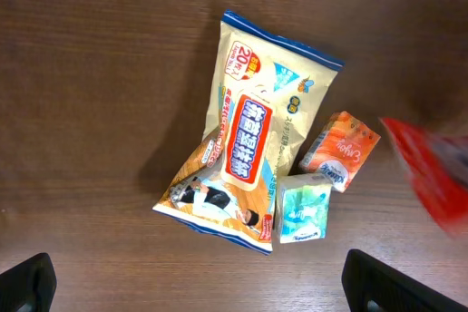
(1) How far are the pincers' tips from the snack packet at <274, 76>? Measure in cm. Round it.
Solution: 25 cm.
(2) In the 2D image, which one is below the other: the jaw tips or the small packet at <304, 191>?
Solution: The jaw tips.
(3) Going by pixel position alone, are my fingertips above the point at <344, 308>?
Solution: Yes.
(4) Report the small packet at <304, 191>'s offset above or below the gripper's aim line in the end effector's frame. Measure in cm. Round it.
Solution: 9 cm down.
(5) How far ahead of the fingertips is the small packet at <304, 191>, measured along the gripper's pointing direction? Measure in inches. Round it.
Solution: 7 in.
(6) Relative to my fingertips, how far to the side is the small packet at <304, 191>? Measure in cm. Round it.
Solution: 11 cm right.
